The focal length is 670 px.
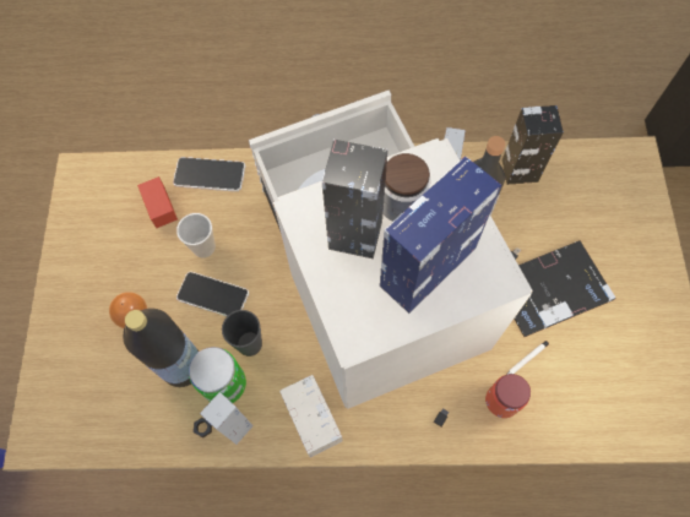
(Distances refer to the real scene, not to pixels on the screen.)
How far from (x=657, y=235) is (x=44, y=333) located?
4.240 feet

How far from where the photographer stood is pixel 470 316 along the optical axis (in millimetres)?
1017

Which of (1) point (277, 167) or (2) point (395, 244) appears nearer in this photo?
(2) point (395, 244)

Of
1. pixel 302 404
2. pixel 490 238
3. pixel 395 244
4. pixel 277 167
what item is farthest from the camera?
pixel 277 167

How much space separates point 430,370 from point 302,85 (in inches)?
55.30

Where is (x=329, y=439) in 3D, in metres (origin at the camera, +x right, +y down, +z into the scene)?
(-0.029, 0.327, 1.216)

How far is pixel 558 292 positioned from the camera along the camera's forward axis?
1.371m

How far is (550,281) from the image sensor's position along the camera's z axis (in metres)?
1.380

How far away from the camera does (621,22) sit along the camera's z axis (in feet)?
8.026

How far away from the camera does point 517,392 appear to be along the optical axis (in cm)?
120.3

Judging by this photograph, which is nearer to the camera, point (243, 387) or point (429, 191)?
point (429, 191)

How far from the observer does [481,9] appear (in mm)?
2484

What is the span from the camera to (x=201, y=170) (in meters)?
1.496

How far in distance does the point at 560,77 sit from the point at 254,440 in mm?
1731

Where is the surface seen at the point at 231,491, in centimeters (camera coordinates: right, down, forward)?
(-31.4, 64.4, 185.1)

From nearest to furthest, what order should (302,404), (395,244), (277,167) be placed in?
(395,244) < (302,404) < (277,167)

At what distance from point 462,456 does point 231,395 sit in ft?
1.465

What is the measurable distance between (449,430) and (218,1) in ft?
6.322

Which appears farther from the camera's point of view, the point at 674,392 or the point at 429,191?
the point at 674,392

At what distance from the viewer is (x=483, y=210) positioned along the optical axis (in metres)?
0.890

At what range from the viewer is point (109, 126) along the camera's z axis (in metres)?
2.317

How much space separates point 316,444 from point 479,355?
368 mm

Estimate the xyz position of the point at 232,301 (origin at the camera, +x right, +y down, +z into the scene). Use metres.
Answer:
(-0.232, 0.090, 1.376)
